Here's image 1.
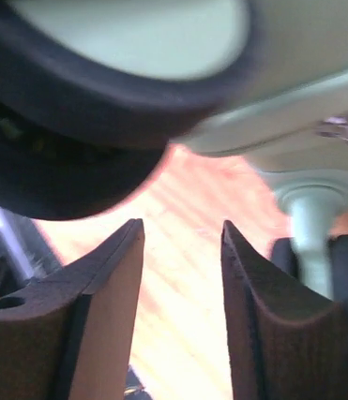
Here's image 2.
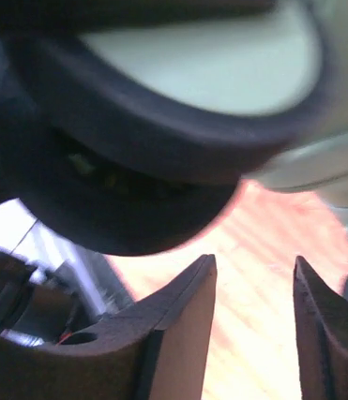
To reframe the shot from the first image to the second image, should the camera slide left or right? Left.
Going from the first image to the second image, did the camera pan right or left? Left.
